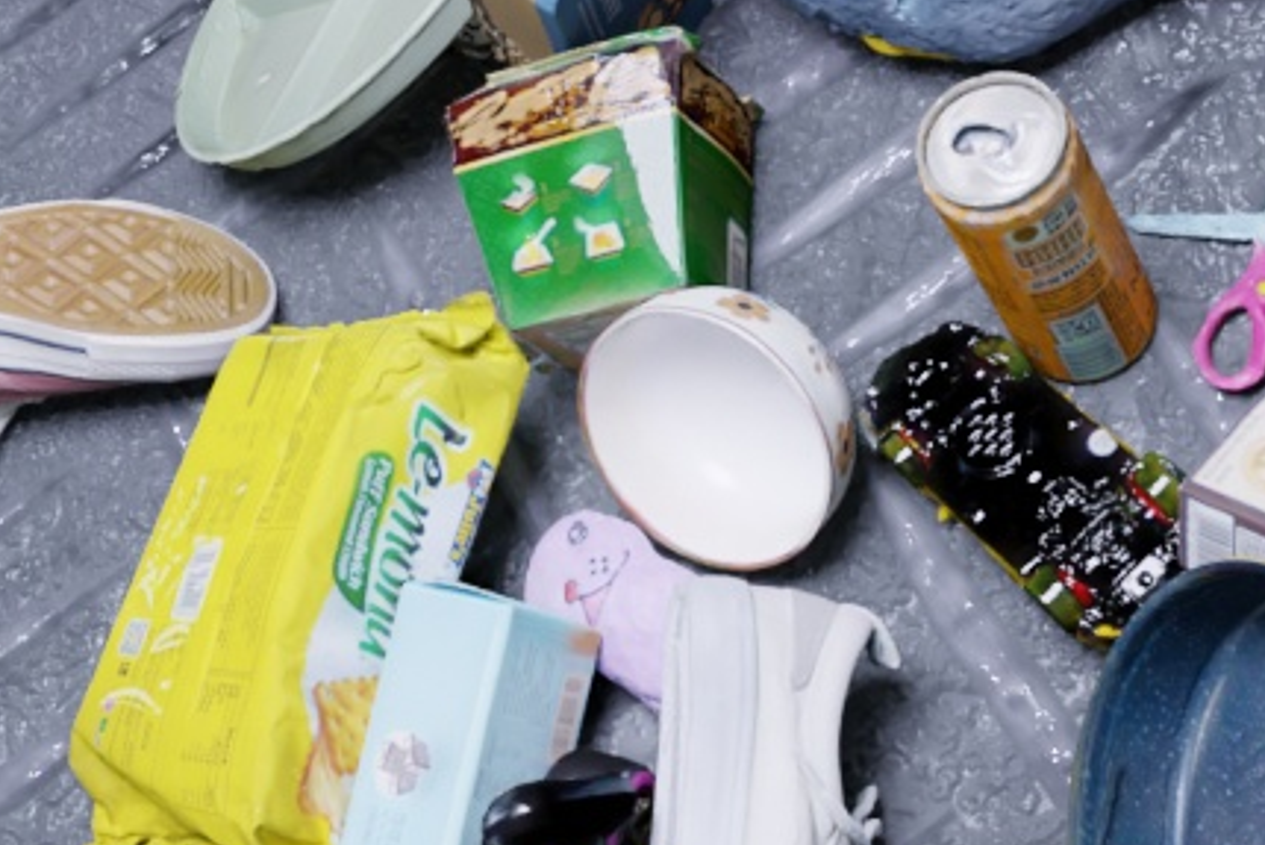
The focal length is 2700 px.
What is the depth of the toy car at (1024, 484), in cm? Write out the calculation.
Edges: (902, 347), (1157, 585)
True size ≈ 13.1 cm
Size in the image = √((1157 − 902)² + (585 − 347)²) = 349 px
Depth = focal length × true size ÷ size in the image = 2700 × 13.1 ÷ 349 = 101.3 cm
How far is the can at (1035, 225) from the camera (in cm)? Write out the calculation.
Edges: (961, 81), (1110, 377)
True size ≈ 12.3 cm
Size in the image = √((1110 − 961)² + (377 − 81)²) = 331 px
Depth = focal length × true size ÷ size in the image = 2700 × 12.3 ÷ 331 = 100.3 cm
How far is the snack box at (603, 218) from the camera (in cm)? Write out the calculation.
Edges: (464, 204), (761, 113)
True size ≈ 12.8 cm
Size in the image = √((761 − 464)² + (204 − 113)²) = 311 px
Depth = focal length × true size ÷ size in the image = 2700 × 12.8 ÷ 311 = 111.1 cm
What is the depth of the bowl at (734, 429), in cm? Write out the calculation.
Edges: (720, 285), (720, 571)
True size ≈ 11.2 cm
Size in the image = 571 − 285 = 286 px
Depth = focal length × true size ÷ size in the image = 2700 × 11.2 ÷ 286 = 105.7 cm
